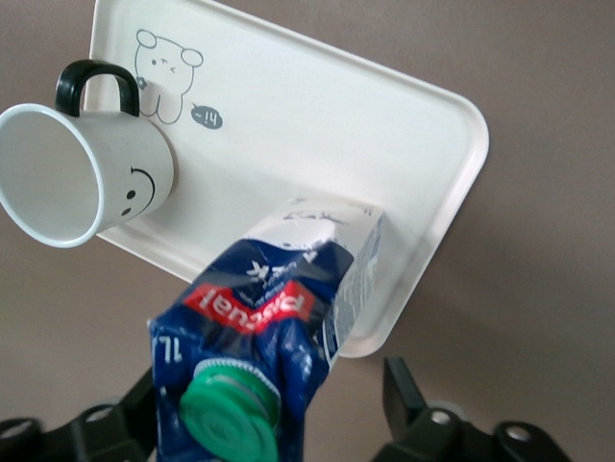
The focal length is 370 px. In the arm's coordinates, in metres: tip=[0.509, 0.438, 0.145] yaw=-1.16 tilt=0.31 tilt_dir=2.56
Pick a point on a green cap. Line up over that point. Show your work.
Green cap: pixel (229, 404)
Where the gripper would land: (342, 256)
Error right in the picture ≈ 0.001 m
Error up in the picture ≈ 0.024 m (measured in the arm's xy plane; from this camera angle, the point appears below the landing spot)
Picture right, in the arm's axes = (cos(yaw), sin(yaw)) = (cos(-1.16), sin(-1.16)) = (0.399, -0.917)
Picture up, in the arm's axes = (-sin(yaw), cos(yaw)) = (0.917, 0.399)
Move = error right * picture right + error up * picture up = 0.001 * (0.399, -0.917) + 0.024 * (0.917, 0.399) = (0.022, 0.009) m
Goal = tip + move = (0.509, 0.438) + (0.022, 0.009) = (0.531, 0.447) m
Distance to move = sqrt(0.022^2 + 0.009^2) = 0.024 m
Lined up to begin with (within 0.02 m)? 0.024 >= 0.02, so no
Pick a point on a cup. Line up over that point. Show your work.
Cup: pixel (80, 173)
Where the gripper would land: (342, 256)
Error right in the picture ≈ -0.212 m
Error up in the picture ≈ 0.067 m
Picture right, in the arm's axes = (cos(yaw), sin(yaw)) = (cos(-1.16), sin(-1.16)) = (0.399, -0.917)
Picture up, in the arm's axes = (-sin(yaw), cos(yaw)) = (0.917, 0.399)
Move = error right * picture right + error up * picture up = -0.212 * (0.399, -0.917) + 0.067 * (0.917, 0.399) = (-0.023, 0.221) m
Goal = tip + move = (0.509, 0.438) + (-0.023, 0.221) = (0.486, 0.659) m
Distance to move = sqrt((-0.023)^2 + 0.221^2) = 0.222 m
Lined up to begin with (within 0.02 m)? 0.222 >= 0.02, so no
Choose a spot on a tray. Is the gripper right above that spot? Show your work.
Tray: pixel (272, 115)
Where the gripper would land: (342, 256)
Error right in the picture ≈ -0.055 m
Error up in the picture ≈ 0.109 m
Picture right, in the arm's axes = (cos(yaw), sin(yaw)) = (cos(-1.16), sin(-1.16)) = (0.399, -0.917)
Picture up, in the arm's axes = (-sin(yaw), cos(yaw)) = (0.917, 0.399)
Move = error right * picture right + error up * picture up = -0.055 * (0.399, -0.917) + 0.109 * (0.917, 0.399) = (0.078, 0.094) m
Goal = tip + move = (0.509, 0.438) + (0.078, 0.094) = (0.587, 0.532) m
Distance to move = sqrt(0.078^2 + 0.094^2) = 0.122 m
Lined up (within 0.02 m)? 0.122 >= 0.02, so no
